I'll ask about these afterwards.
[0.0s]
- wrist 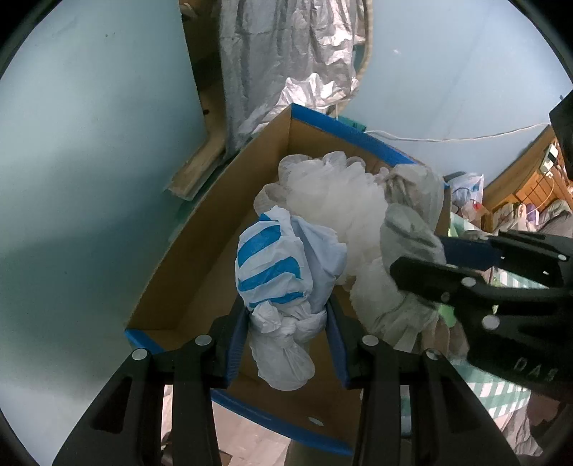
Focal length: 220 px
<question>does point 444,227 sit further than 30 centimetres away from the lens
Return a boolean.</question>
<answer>false</answer>
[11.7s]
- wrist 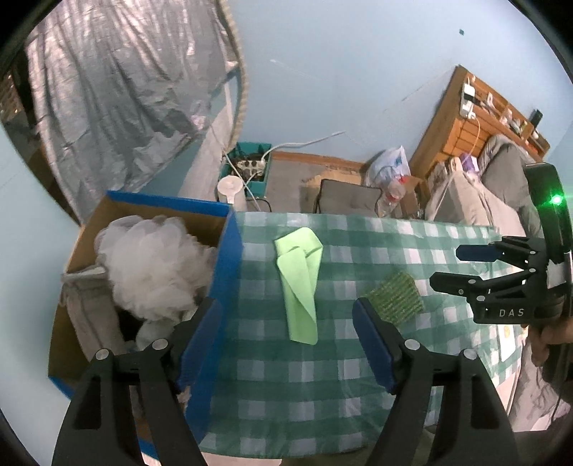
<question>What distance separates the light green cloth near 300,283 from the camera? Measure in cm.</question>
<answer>29.8 centimetres</answer>
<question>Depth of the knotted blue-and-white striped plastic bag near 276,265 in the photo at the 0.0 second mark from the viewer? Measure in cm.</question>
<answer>9.0 centimetres</answer>
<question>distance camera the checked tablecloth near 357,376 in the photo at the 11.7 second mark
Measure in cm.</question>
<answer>25.5 centimetres</answer>
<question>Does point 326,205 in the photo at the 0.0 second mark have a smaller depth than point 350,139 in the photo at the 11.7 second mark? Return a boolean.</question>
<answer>true</answer>
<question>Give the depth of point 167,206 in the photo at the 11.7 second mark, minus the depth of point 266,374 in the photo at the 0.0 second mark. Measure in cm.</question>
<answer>16.6 centimetres</answer>
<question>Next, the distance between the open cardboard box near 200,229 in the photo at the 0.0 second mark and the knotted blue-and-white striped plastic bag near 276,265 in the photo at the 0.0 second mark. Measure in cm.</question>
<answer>13.4 centimetres</answer>
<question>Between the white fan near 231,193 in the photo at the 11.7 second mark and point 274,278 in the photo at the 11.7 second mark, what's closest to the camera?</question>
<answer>point 274,278 in the photo at the 11.7 second mark</answer>
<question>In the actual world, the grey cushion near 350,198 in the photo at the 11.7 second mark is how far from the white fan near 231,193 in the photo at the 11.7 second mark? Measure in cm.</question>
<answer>53.9 centimetres</answer>
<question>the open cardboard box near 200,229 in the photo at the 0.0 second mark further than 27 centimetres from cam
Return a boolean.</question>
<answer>false</answer>
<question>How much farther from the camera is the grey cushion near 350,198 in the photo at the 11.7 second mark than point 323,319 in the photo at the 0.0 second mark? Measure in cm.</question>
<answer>85.8 centimetres</answer>
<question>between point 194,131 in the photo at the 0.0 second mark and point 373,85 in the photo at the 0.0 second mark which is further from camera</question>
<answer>point 373,85 in the photo at the 0.0 second mark</answer>
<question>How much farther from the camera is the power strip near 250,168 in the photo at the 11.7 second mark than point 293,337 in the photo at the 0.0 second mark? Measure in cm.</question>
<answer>114.9 centimetres</answer>
